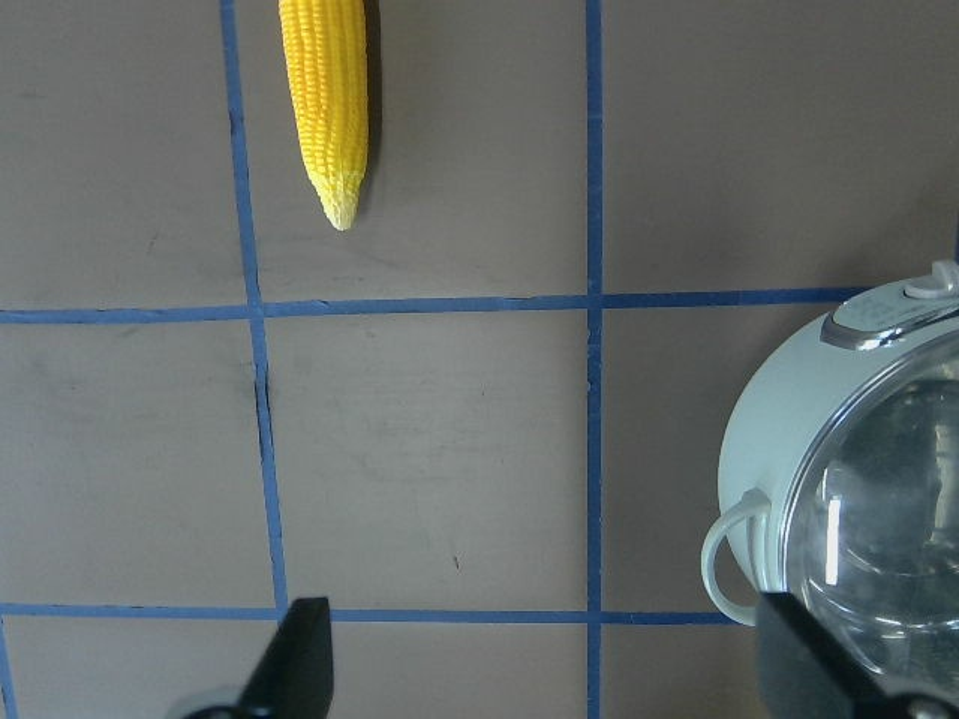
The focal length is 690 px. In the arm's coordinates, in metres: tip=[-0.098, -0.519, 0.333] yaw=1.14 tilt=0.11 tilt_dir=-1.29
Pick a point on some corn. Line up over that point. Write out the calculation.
Corn: pixel (324, 30)
Spot straight below the gripper: (539, 361)
Error right in the picture: about -0.130 m
Error up in the picture: about 0.209 m
Picture right, in the arm's axes = (cos(yaw), sin(yaw)) = (cos(1.14), sin(1.14)) = (0.418, 0.909)
Picture up, in the arm's axes = (-sin(yaw), cos(yaw)) = (-0.909, 0.418)
Move = error right * picture right + error up * picture up = -0.130 * (0.418, 0.909) + 0.209 * (-0.909, 0.418) = (-0.244, -0.031) m
Goal = tip + move = (-0.098, -0.519) + (-0.244, -0.031) = (-0.342, -0.550) m
Length of the move = sqrt((-0.244)^2 + (-0.031)^2) = 0.246 m
Lined up to begin with (within 0.02 m)? 0.246 >= 0.02, so no
